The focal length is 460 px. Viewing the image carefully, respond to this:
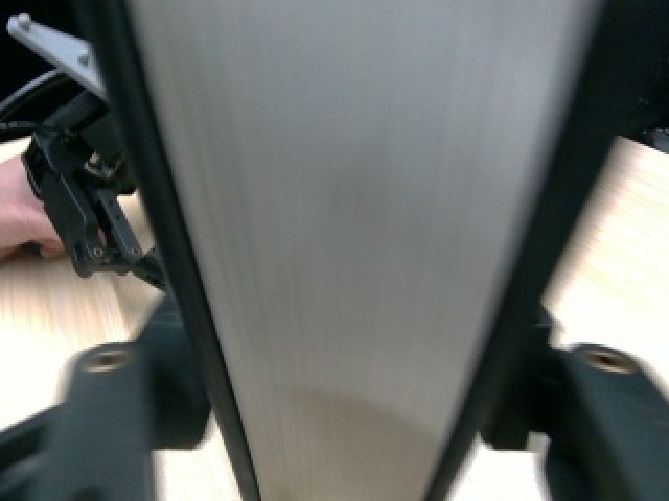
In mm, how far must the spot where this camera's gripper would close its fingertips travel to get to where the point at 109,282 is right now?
237

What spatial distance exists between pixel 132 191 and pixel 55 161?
76mm

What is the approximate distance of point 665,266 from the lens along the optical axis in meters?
0.307

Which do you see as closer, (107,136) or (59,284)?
(107,136)

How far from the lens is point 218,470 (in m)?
0.204

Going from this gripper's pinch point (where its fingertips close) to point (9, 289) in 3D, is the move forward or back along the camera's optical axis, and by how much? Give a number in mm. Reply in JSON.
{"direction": "forward", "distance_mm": 178}

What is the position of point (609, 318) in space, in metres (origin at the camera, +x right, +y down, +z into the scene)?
(0.156, 0.039, 0.274)

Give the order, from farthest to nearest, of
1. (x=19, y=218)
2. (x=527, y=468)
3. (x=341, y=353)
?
(x=19, y=218)
(x=527, y=468)
(x=341, y=353)

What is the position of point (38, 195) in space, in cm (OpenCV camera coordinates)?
(-16.9, -3.2, 24.4)

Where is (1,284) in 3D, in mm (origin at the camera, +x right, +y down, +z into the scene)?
(-232, 24, 293)

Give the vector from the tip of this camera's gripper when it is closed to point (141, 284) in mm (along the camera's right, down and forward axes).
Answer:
(-127, 17, 179)

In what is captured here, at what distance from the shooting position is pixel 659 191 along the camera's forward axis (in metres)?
0.371

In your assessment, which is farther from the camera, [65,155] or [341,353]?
[65,155]

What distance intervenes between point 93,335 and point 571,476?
0.264m

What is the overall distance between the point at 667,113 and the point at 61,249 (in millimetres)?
1985

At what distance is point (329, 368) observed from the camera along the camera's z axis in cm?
6.3

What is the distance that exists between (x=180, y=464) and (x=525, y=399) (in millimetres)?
182

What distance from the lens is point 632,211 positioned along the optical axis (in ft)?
1.153

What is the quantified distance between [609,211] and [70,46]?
36.8cm

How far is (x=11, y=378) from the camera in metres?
0.237

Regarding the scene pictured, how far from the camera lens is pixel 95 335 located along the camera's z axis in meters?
0.261

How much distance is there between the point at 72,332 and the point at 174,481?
0.120 metres

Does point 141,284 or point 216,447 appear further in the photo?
point 141,284

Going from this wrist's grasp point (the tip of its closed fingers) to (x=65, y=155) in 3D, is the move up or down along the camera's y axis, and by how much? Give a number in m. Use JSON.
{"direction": "up", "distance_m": 0.060}

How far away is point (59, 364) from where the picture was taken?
0.803ft

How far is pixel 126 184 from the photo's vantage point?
29.4 centimetres

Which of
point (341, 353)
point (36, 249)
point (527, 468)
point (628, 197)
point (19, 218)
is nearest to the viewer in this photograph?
point (341, 353)
